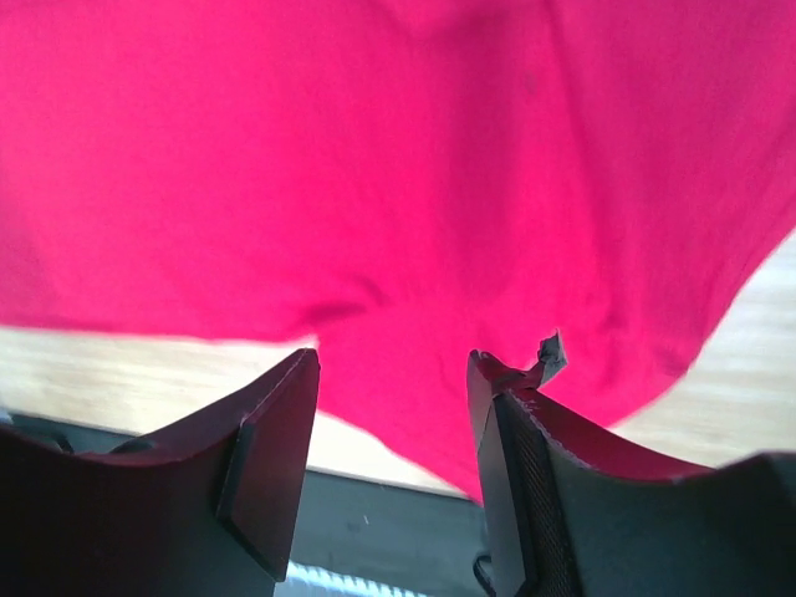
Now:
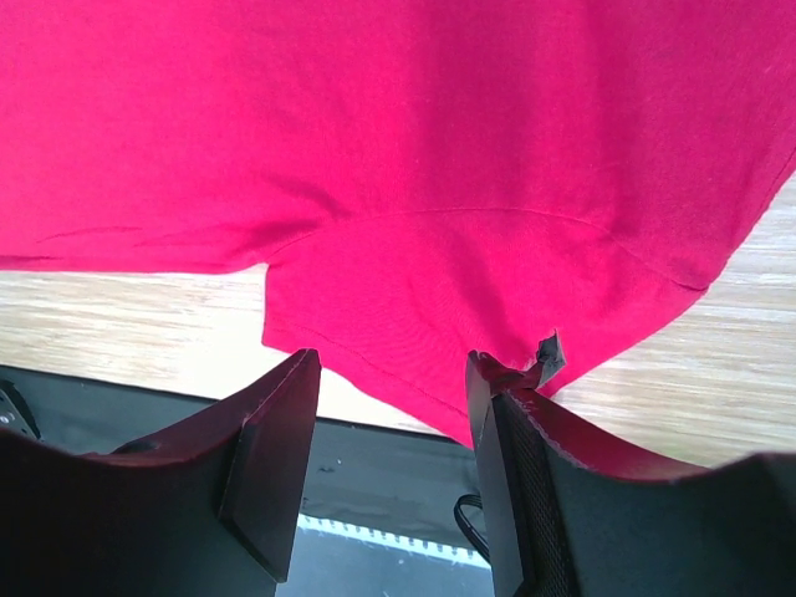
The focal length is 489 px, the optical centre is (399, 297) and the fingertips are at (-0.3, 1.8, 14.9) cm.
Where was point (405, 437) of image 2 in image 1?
[429, 499]
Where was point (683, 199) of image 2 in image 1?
[664, 289]
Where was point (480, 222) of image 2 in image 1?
[499, 308]
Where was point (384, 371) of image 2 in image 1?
[413, 435]
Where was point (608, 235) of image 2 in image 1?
[605, 322]
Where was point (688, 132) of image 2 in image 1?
[665, 228]
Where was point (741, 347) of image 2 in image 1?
[719, 420]
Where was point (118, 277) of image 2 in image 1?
[185, 348]
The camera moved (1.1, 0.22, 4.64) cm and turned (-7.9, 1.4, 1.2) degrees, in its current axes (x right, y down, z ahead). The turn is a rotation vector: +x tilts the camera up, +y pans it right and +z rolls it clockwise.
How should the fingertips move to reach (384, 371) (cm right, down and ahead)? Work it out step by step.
Match in image 1: (413, 435)
Lens distortion: small
With the camera's turn undone = (413, 435) rotated by (7.9, -1.4, -1.2) degrees = (403, 364)
Parallax in x = 403 - 384 = 19 px
Pixels from centre = 403 - 399 = 4 px
Depth = (focal length * move right - pixels from centre * move ahead) / parallax = (489 * 1.1 - 4 * 4.64) / 19 = (537.9 - 18.56) / 19 = 519.34 / 19 = 27.3 cm
Right of the camera = (x - centre x) * depth / focal length = (384 - 399) * 27.3 / 489 = -0.8 cm
Down from the camera = (y - centre y) * depth / focal length = (371 - 297) * 27.3 / 489 = 4.1 cm
From the fingertips = (right, down, depth) - fingertips = (-0.8, 4.1, 27.3) - (-0.3, 1.8, 14.9) = (-0.5, 2.3, 12.4) cm
If I closed now, would that point be between the fingertips? no
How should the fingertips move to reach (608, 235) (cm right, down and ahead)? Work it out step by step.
Match in image 1: (605, 322)
Lens distortion: small
With the camera's turn undone = (605, 322) rotated by (7.9, -1.4, -1.2) degrees = (591, 250)
Parallax in x = 591 - 608 = -17 px
Pixels from centre = 591 - 399 = 192 px
Depth = (focal length * move right - pixels from centre * move ahead) / parallax = (489 * 1.1 - 192 * 4.64) / (-17) = (537.9 - 890.88) / (-17) = -352.98 / (-17) = 20.8 cm
Right of the camera = (x - centre x) * depth / focal length = (608 - 399) * 20.8 / 489 = 8.9 cm
Down from the camera = (y - centre y) * depth / focal length = (235 - 297) * 20.8 / 489 = -2.6 cm
From the fingertips = (right, down, depth) - fingertips = (8.9, -2.6, 20.8) - (-0.3, 1.8, 14.9) = (9.2, -4.4, 5.9) cm
If I closed now, would that point be between the fingertips? no
